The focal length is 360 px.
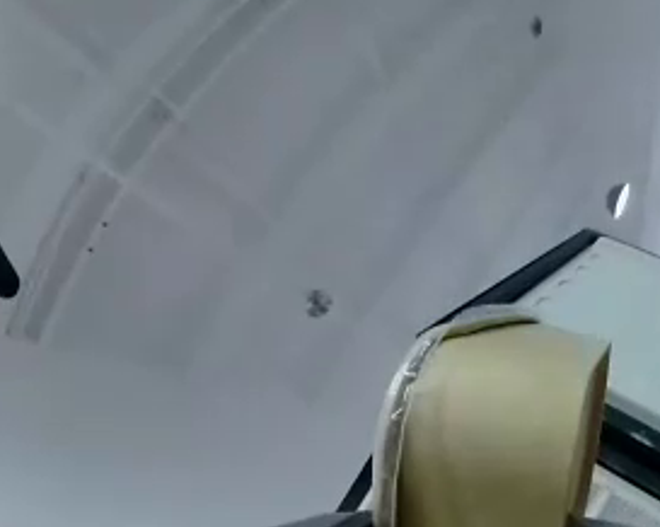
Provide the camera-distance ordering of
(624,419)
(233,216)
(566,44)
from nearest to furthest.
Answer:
(624,419)
(233,216)
(566,44)

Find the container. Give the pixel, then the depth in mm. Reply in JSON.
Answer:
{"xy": [489, 453], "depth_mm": 75}

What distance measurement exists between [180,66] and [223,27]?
31.7 cm

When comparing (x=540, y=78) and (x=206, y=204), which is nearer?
(x=206, y=204)

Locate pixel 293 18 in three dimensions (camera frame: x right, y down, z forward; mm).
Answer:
(-299, -1488, 2203)

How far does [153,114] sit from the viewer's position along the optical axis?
197.0 cm

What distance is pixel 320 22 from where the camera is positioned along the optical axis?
7.560ft

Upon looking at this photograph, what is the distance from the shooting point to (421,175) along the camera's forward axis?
10.239 ft

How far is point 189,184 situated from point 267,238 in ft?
1.996

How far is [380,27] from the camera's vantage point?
2545 millimetres

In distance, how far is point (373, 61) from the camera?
262.4 centimetres

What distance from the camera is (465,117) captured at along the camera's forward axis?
3143 mm

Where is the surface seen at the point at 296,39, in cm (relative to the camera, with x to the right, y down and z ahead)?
(-27.4, -137.5, 226.8)

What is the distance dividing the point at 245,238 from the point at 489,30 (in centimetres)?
276.1

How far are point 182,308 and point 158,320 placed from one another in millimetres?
161

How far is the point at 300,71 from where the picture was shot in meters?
2.367

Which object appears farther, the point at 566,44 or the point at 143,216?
the point at 566,44

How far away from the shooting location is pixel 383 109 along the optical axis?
2.803m
